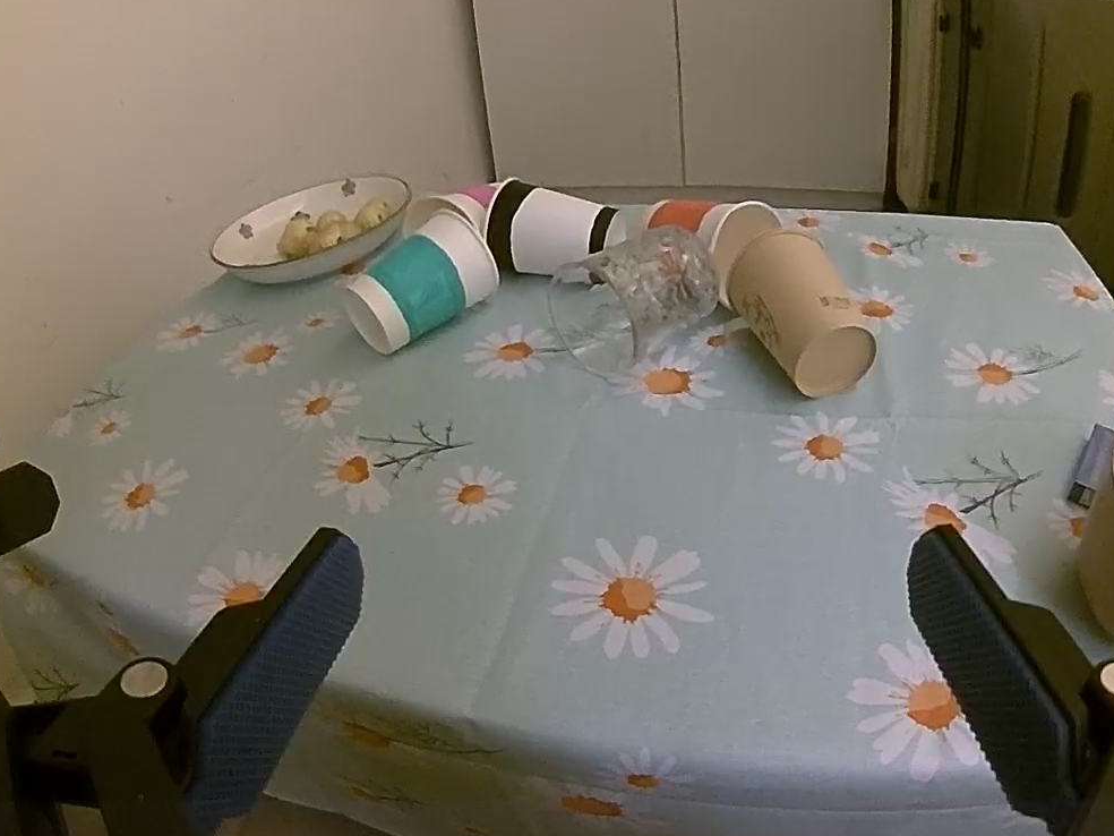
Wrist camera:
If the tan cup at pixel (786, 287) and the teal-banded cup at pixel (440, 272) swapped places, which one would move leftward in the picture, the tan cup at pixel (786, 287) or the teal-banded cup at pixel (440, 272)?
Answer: The tan cup
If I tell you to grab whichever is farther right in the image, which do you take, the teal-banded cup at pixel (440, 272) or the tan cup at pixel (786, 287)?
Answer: The tan cup
